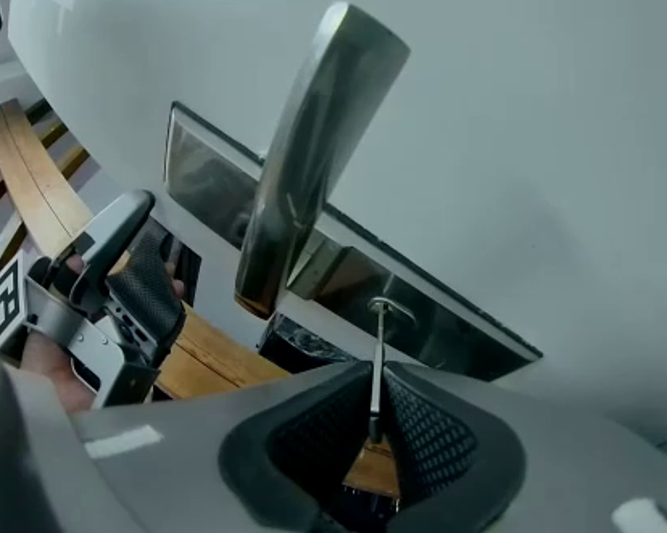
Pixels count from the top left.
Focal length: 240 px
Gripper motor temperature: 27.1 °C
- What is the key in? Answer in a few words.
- The lock on the door
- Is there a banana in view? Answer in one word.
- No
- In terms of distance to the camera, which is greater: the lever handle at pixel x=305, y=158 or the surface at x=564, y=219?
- The surface at x=564, y=219.
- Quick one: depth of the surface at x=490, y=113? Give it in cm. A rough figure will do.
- 8 centimeters.
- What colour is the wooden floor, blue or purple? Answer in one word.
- Brown
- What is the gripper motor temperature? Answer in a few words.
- 27.1 °C
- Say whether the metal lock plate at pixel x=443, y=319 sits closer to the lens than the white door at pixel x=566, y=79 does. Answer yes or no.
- No.
